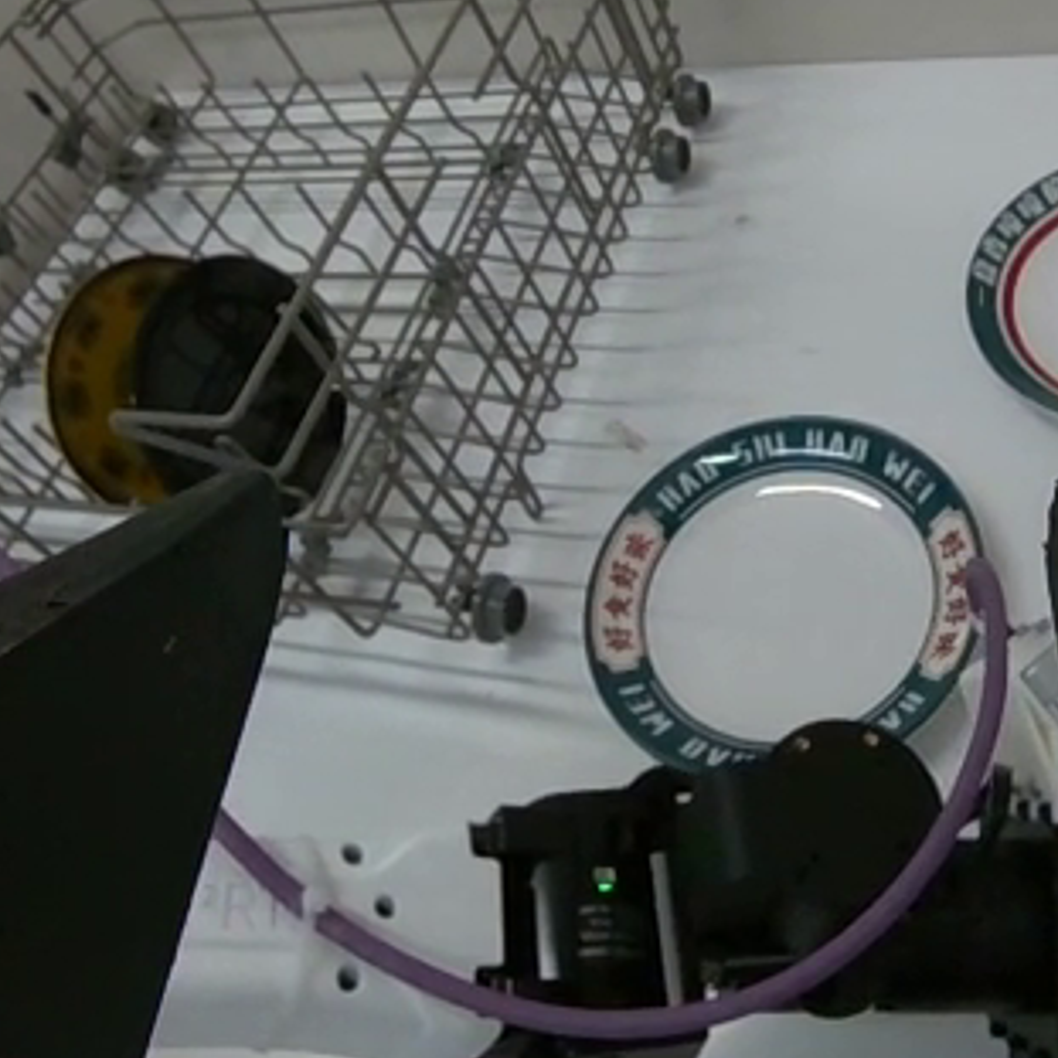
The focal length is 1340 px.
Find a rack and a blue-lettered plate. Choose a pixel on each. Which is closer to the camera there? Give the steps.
Rack: pixel (358, 93), depth ≈ 101.3 cm
Blue-lettered plate: pixel (784, 576), depth ≈ 66.6 cm
Depths: 66.6 < 101.3
Answer: blue-lettered plate
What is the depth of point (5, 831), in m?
0.09
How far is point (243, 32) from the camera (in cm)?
100.2
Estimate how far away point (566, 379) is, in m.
0.80
